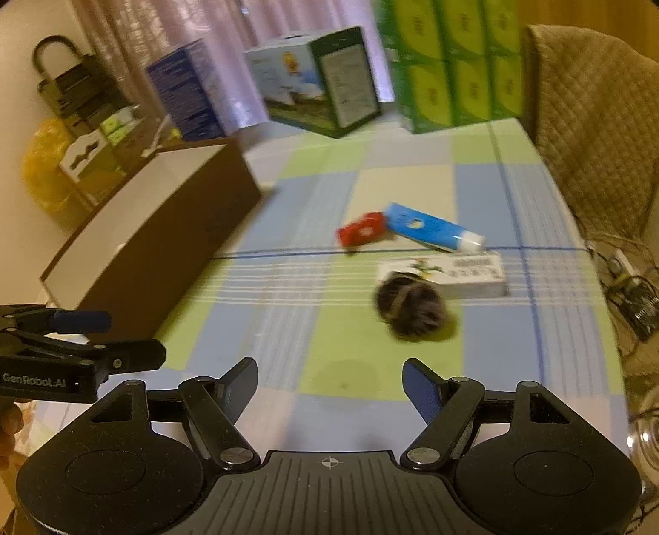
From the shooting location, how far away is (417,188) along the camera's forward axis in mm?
426

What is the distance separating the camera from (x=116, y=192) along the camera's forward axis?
491 mm

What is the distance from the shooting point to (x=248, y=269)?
1.349 feet

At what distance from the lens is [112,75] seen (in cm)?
141.6

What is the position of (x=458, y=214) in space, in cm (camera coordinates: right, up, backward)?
(16.2, 6.9, -37.5)

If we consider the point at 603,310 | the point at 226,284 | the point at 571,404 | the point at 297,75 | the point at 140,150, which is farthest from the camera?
the point at 140,150

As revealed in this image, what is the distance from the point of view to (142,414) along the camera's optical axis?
6.3 cm

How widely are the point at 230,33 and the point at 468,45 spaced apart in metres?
1.354

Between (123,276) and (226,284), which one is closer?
(123,276)

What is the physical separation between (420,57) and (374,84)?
147mm

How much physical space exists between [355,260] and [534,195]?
0.264 meters

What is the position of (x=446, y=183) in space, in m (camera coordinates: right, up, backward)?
(0.164, 0.120, -0.417)

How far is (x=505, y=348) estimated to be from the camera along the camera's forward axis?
25.2cm

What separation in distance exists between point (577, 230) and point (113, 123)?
176.3cm

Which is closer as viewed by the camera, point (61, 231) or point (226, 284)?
point (226, 284)

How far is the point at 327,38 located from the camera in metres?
0.443

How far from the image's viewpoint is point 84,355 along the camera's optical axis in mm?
123
